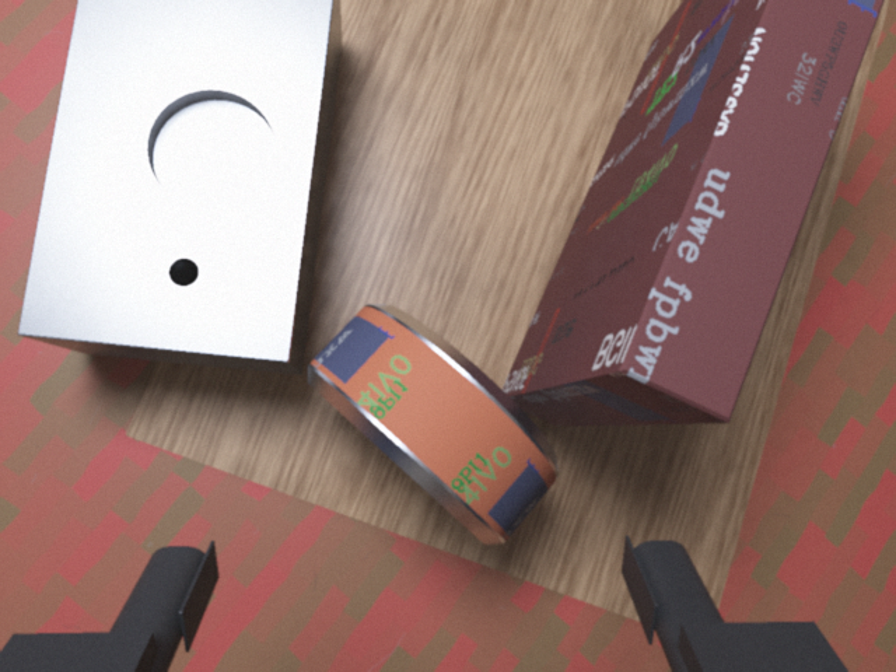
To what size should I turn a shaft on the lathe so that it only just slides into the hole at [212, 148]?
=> 4.0cm
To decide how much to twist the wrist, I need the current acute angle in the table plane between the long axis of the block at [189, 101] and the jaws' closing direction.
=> 84°
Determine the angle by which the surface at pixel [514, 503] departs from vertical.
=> 41°
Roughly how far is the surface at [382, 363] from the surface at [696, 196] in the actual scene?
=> 9.3cm
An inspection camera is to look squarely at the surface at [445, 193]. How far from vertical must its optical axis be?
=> 0°
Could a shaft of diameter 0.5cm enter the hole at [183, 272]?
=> Yes
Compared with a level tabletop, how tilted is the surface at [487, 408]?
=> 9°
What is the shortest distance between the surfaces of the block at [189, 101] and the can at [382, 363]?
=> 0.5cm
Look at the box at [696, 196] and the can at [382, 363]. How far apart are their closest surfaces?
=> 1.0cm
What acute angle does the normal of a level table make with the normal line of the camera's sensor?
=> 10°
